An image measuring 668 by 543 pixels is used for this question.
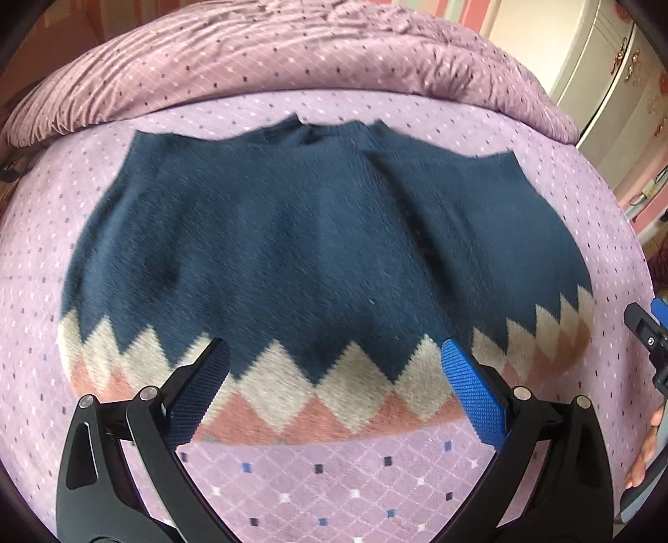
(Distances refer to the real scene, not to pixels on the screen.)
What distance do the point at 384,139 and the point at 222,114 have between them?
0.257 meters

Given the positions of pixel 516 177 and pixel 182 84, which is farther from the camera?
pixel 182 84

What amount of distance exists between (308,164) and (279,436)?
0.208m

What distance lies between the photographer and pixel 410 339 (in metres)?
0.143

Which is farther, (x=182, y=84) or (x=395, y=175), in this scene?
(x=182, y=84)

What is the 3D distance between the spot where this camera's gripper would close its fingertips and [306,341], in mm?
24

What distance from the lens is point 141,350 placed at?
0.133m

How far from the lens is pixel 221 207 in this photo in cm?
20.1

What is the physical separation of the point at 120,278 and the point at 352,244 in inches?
7.23

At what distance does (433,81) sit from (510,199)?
0.336 meters

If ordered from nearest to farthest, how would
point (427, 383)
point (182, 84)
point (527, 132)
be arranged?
point (427, 383) < point (182, 84) < point (527, 132)

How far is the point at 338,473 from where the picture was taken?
146 millimetres

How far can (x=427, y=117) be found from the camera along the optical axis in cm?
37.1

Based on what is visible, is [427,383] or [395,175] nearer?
[427,383]

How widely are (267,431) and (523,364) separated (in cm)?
18.5

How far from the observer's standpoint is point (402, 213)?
0.189m

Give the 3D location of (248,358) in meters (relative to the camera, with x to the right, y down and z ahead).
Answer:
(-0.050, 0.053, 0.140)

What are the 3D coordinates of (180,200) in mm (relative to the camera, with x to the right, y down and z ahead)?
(-132, -58, 190)

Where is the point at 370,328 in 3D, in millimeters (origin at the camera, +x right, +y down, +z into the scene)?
(22, 35, 149)

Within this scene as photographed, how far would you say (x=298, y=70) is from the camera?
1.118 feet

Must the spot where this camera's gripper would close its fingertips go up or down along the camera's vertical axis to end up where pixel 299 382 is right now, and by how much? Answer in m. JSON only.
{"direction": "down", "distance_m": 0.029}

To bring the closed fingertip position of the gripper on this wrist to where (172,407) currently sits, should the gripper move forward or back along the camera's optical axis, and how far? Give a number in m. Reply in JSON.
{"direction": "back", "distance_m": 0.072}

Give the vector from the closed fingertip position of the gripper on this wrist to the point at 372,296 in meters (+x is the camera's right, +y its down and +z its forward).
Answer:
(0.025, -0.017, 0.028)

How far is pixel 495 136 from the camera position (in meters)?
0.385

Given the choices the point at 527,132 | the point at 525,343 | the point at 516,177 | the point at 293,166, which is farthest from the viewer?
the point at 527,132

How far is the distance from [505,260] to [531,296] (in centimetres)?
4.3

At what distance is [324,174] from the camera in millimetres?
205
